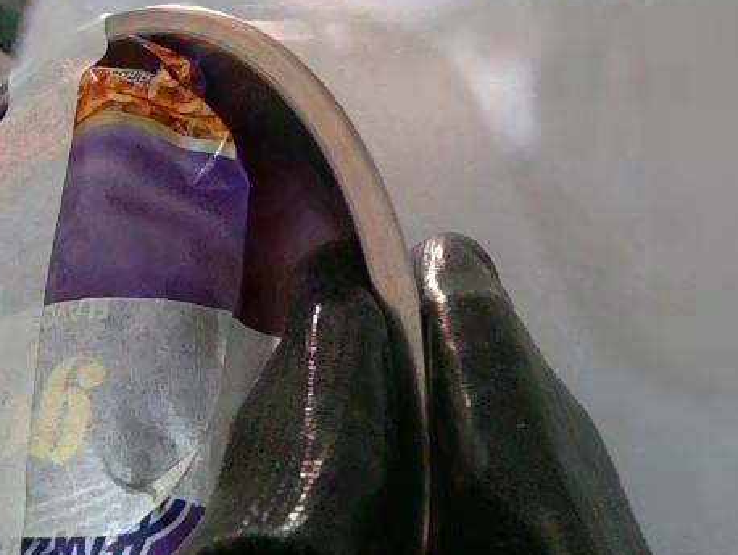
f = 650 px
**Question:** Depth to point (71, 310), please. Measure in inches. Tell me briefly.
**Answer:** Somewhere near 4.1 inches.

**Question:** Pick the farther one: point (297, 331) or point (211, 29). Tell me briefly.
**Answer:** Point (211, 29), by depth.

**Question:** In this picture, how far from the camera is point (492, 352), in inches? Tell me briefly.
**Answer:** The depth is 2.6 inches.

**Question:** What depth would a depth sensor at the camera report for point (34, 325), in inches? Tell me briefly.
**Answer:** It's about 4.2 inches away.

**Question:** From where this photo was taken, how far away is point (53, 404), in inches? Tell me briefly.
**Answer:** 3.9 inches or so.

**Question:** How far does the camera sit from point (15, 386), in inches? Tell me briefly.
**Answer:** Estimated at 4.1 inches.

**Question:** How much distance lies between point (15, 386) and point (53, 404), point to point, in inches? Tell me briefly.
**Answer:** The distance is about 0.5 inches.

